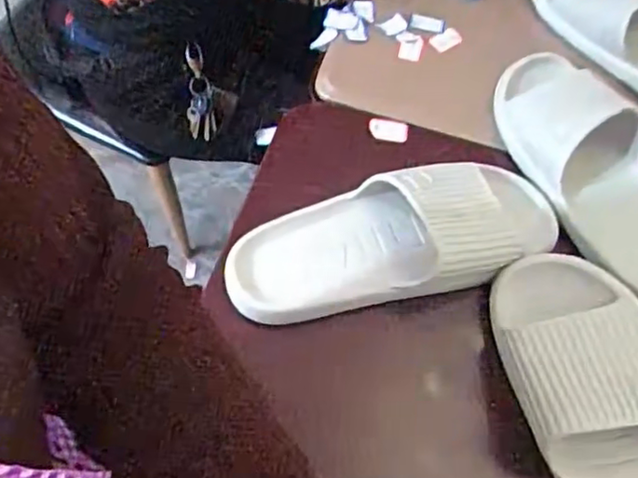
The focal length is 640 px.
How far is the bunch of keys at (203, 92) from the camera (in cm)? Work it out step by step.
Endpoints: (196, 43), (203, 140)
True size ≈ 13.8 cm
Apparent size = √((203 − 196)² + (140 − 43)²) = 97 px
Depth = focal length × true size / apparent size = 640 × 13.8 / 97 = 91.1 cm
